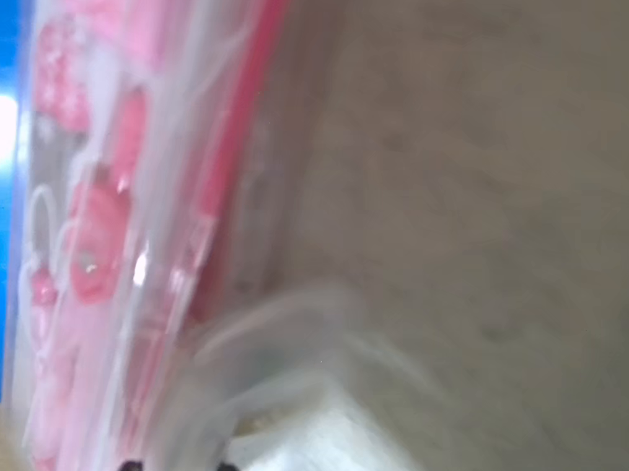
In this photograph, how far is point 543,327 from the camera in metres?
0.087

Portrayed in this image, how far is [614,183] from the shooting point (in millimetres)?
73

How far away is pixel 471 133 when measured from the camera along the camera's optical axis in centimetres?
7.9

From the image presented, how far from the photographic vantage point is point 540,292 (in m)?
0.085

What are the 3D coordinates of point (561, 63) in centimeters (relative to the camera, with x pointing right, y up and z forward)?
(3.2, 2.2, 7.0)

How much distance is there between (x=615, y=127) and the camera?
0.231 ft

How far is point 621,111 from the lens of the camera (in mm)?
69

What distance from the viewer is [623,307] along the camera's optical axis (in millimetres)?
79

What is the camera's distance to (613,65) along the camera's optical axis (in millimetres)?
68

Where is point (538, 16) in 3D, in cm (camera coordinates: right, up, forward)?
(2.9, 2.8, 6.9)

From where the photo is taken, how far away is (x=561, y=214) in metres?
0.078

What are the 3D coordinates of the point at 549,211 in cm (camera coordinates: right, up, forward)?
(3.4, 0.3, 7.9)
